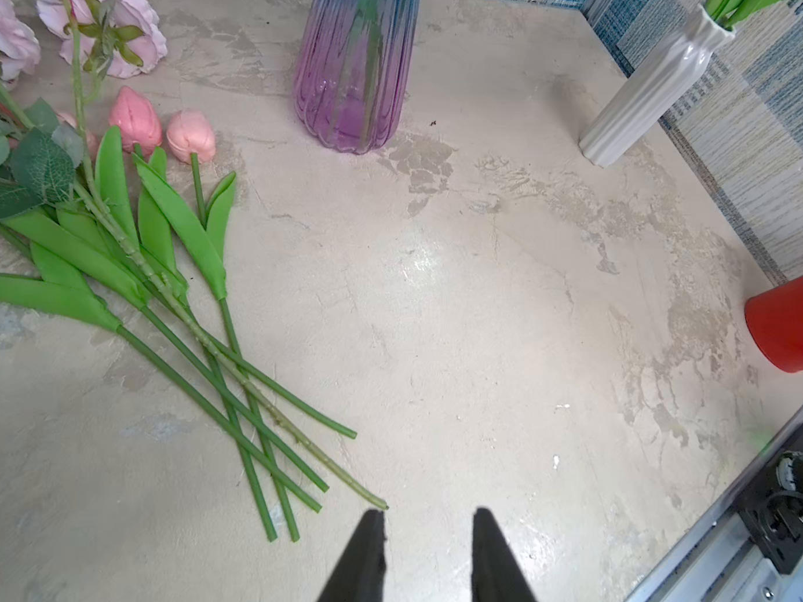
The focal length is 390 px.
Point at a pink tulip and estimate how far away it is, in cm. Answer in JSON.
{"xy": [189, 127], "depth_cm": 31.0}
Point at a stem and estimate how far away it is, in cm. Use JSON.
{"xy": [146, 351], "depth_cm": 25.9}
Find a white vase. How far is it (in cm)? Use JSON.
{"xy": [676, 62], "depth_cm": 42.7}
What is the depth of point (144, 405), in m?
0.25
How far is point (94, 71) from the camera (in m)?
0.30
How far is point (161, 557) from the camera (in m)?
0.23
